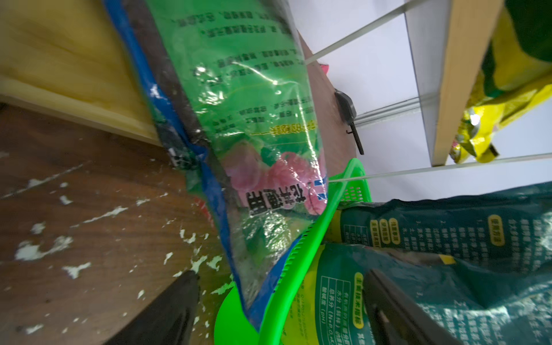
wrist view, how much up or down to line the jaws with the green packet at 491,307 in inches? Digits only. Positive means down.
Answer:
2.1
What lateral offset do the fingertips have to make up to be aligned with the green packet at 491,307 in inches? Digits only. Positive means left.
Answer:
-5.9
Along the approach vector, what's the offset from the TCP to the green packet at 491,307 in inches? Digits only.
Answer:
0.7
